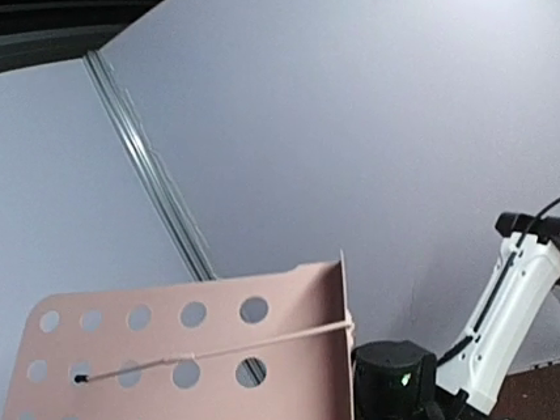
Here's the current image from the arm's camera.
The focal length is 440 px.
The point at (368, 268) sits 86 cm from the camera.
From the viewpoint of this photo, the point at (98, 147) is 86 cm away.
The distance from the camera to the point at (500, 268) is 41 cm.
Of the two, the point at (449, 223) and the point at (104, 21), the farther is the point at (104, 21).
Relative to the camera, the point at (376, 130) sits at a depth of 76 cm.
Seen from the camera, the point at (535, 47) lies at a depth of 60 cm.
